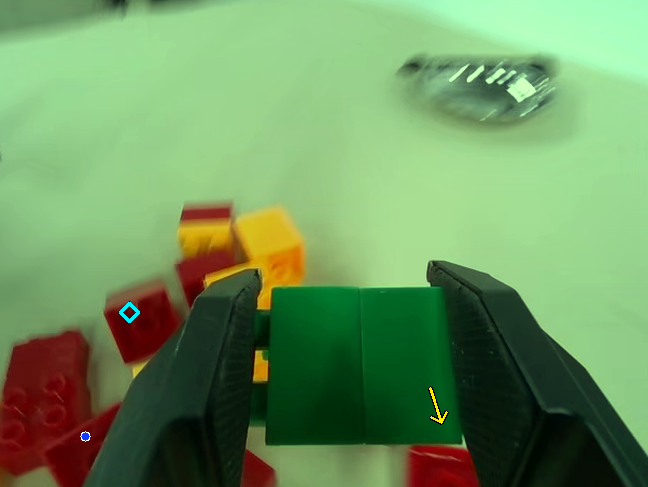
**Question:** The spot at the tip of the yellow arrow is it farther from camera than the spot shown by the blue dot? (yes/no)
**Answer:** No.

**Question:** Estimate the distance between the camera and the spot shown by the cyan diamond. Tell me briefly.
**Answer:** Roughly 20.5 cm from the viewpoint.

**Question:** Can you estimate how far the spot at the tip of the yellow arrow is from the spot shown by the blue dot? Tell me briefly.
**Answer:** About 14.3 cm, straight-line.

